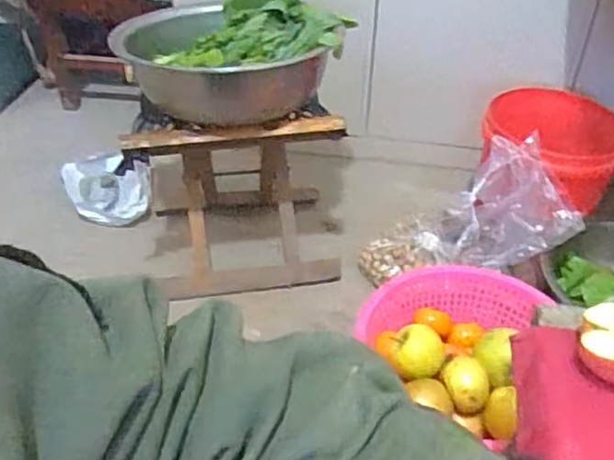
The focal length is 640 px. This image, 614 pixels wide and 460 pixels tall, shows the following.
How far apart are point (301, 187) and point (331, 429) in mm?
984

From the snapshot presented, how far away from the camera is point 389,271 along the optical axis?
1.07 m

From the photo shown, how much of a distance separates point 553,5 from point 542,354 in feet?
2.62

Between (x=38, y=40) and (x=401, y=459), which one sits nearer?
(x=401, y=459)

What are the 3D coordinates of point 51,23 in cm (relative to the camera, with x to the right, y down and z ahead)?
(-60.7, -49.1, 155.7)

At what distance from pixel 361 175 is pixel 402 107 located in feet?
0.54

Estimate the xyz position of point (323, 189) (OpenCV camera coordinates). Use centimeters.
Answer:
(3.3, -7.7, 122.5)

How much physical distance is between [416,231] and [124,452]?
913 millimetres

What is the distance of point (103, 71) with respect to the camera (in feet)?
5.01

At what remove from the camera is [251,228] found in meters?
1.23

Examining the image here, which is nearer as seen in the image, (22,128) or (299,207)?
(299,207)

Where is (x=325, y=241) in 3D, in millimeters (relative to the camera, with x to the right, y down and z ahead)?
(36, 22, 1225)

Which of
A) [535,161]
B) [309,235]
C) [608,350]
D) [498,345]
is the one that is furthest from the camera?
[309,235]

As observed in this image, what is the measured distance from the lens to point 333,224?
1258 millimetres

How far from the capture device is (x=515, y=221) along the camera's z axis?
0.99m

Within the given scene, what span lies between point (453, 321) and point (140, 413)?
0.79 metres

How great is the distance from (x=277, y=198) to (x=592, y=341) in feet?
2.48

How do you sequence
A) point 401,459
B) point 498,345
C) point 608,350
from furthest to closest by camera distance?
point 498,345 → point 608,350 → point 401,459

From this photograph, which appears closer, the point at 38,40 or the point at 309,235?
the point at 309,235

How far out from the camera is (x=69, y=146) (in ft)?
4.91

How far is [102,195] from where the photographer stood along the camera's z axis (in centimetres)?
120.0

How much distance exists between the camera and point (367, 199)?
1373mm

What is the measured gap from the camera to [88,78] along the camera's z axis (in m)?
1.56
